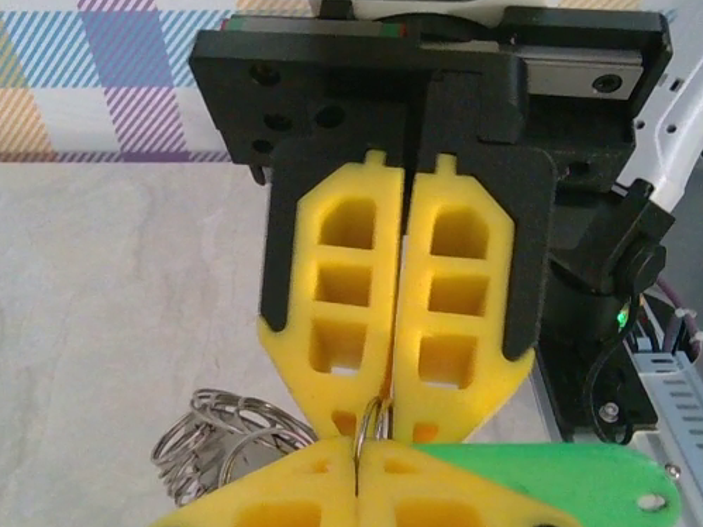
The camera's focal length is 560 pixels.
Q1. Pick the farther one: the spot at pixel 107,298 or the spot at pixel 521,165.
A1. the spot at pixel 107,298

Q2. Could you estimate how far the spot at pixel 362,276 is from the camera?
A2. 10 centimeters

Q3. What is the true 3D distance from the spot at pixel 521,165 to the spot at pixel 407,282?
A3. 3 centimeters

